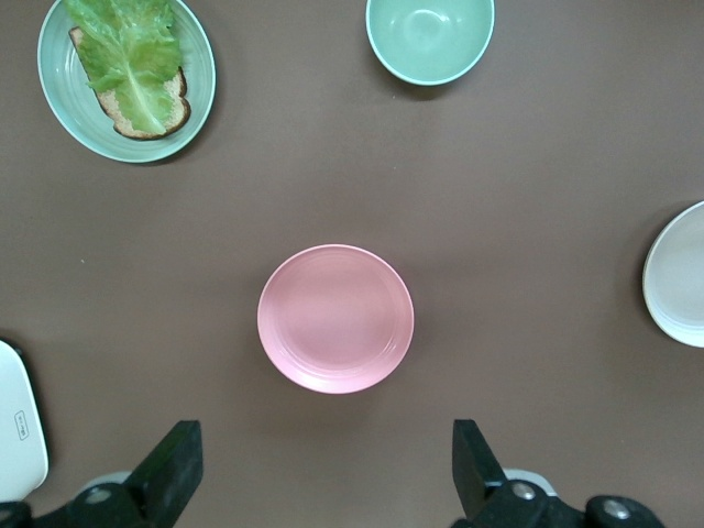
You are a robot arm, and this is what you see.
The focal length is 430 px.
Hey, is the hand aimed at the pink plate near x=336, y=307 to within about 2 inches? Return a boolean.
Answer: true
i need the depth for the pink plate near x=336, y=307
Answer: 22.0 inches
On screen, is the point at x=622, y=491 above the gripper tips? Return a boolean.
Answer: false
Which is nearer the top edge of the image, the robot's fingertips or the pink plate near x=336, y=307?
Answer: the pink plate near x=336, y=307
